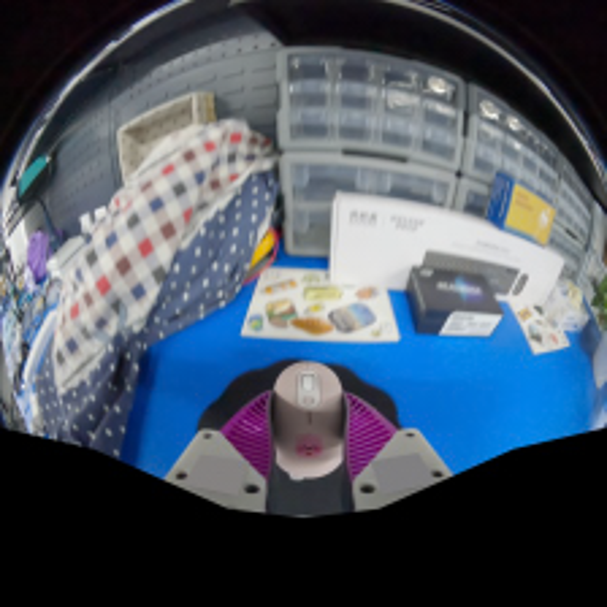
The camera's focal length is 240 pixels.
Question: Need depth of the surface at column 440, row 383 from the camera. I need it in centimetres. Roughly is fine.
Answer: 25 centimetres.

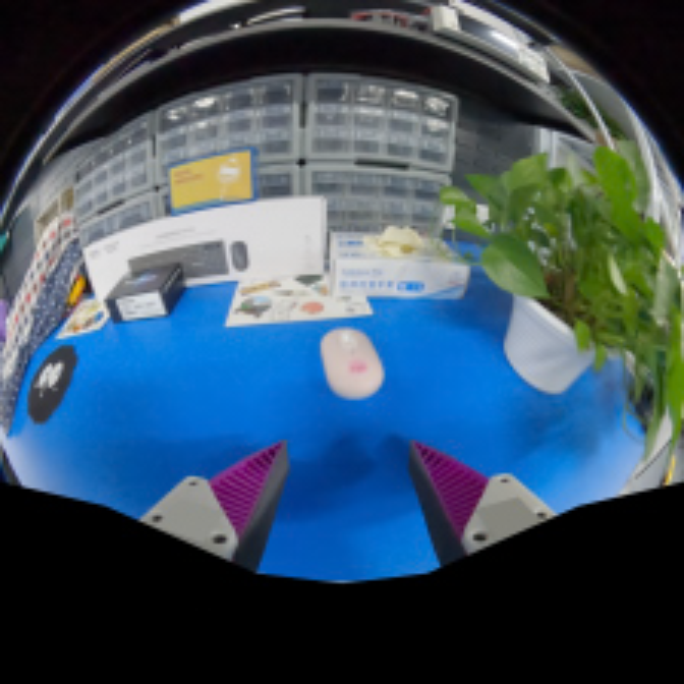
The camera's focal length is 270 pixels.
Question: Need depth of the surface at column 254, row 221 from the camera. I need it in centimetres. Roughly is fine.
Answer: 38 centimetres.

